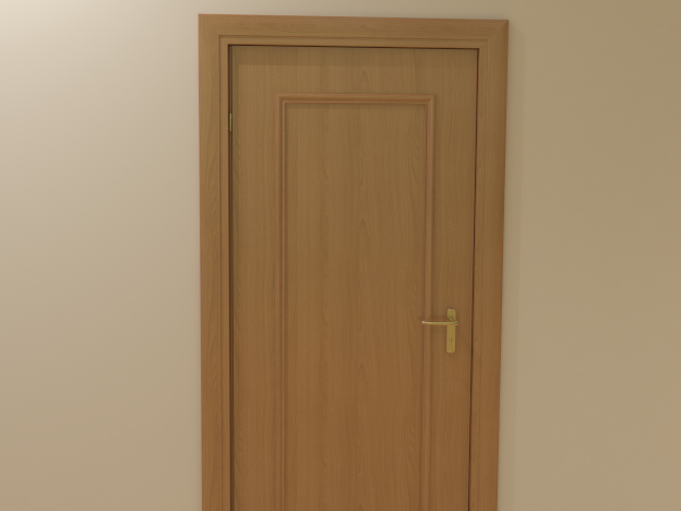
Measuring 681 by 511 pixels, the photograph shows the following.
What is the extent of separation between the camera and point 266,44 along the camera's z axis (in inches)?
124

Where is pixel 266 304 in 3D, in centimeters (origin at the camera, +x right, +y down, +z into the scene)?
(-25, 16, 330)

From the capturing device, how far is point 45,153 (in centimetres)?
316

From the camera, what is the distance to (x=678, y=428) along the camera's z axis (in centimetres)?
347

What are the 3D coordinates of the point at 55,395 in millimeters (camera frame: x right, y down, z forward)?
(-953, 467, 3266)

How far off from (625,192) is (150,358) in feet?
5.67

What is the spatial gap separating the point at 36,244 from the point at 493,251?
153cm

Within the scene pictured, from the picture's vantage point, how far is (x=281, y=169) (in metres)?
3.23

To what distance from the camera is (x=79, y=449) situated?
3.30 metres

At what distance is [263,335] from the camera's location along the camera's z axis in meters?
3.31

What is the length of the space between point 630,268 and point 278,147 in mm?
1295

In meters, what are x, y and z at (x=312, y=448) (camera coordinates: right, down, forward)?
(-0.10, 0.67, 3.37)

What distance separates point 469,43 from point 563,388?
125 cm

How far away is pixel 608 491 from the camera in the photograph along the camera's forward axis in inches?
137

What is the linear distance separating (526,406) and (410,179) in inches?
35.5

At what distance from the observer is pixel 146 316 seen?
3.26 meters

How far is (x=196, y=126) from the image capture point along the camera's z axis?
3187 millimetres

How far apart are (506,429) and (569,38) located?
1371 mm
